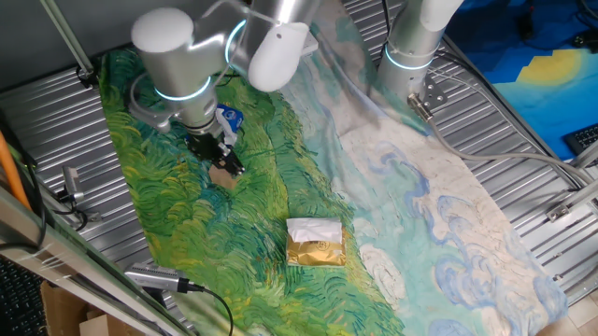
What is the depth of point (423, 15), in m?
0.92
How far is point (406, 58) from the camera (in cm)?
105.3
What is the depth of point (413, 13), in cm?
94.7
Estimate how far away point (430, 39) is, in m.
0.99
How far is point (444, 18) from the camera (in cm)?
94.3
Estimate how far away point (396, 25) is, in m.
1.02
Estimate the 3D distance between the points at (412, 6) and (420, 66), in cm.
18.1
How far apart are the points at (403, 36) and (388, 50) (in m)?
0.08
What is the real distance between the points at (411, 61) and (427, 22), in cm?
12.6
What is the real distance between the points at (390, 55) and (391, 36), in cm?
5.1
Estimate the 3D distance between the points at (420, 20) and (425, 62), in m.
0.15
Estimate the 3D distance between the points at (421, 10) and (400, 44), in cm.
12.4
